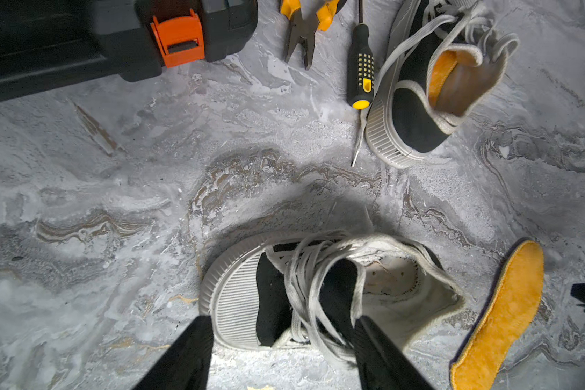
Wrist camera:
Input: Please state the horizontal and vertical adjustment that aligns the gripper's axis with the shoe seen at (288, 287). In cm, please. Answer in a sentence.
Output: Aligning the claw with the shoe seen at (288, 287) in the gripper's own frame takes 0.3 cm right and 4.8 cm down.
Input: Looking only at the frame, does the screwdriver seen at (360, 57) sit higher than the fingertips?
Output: Yes.
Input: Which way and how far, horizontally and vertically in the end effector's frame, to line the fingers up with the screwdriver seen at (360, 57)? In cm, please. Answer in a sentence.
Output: The alignment correction needed for the screwdriver seen at (360, 57) in the gripper's own frame is 8.6 cm right and 10.1 cm up.
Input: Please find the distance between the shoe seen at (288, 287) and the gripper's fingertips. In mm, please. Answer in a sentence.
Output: The straight-line distance between the gripper tips and the shoe seen at (288, 287) is 83 mm.
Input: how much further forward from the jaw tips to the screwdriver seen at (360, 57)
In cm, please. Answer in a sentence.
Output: For the fingertips to be even with the screwdriver seen at (360, 57), the arm must advance 23.8 cm.
